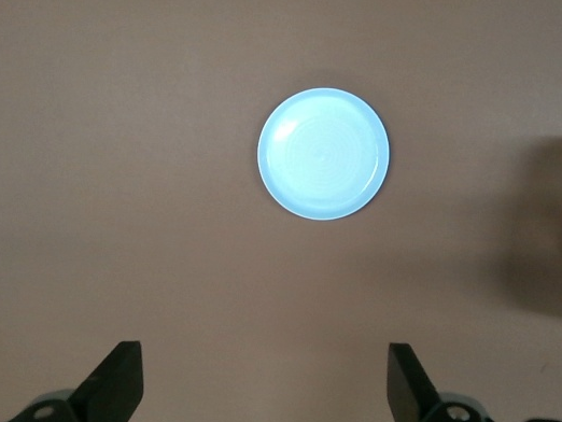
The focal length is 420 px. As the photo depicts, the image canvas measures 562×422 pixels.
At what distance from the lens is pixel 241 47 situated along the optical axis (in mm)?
598

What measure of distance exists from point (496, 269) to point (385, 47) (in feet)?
1.169

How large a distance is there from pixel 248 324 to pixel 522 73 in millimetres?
538

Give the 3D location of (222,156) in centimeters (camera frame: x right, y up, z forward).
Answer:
(-8.7, 8.1, 62.3)

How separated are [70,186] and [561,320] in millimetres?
769

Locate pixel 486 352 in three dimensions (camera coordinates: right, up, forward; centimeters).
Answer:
(30.9, -21.3, 61.7)

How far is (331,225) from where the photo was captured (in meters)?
0.619

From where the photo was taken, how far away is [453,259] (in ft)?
1.982

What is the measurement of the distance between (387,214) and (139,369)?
19.59 inches

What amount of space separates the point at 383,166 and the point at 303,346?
30.2 centimetres

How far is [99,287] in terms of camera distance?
67.6 centimetres

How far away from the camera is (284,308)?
645 mm

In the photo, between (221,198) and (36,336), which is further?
(36,336)

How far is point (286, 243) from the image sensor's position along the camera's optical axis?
0.630 m

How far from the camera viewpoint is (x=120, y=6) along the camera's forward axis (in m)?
0.611

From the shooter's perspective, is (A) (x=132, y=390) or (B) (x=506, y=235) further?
(B) (x=506, y=235)

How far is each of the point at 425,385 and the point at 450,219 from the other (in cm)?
52.0

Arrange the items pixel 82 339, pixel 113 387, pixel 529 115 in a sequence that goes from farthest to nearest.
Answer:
pixel 82 339, pixel 529 115, pixel 113 387

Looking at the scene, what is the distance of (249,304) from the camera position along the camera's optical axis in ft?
2.133

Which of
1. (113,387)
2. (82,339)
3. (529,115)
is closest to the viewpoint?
(113,387)

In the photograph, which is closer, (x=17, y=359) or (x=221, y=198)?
(x=221, y=198)

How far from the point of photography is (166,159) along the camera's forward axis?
24.96 inches

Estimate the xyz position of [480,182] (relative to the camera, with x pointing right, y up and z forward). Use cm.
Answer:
(28.4, 4.1, 58.4)
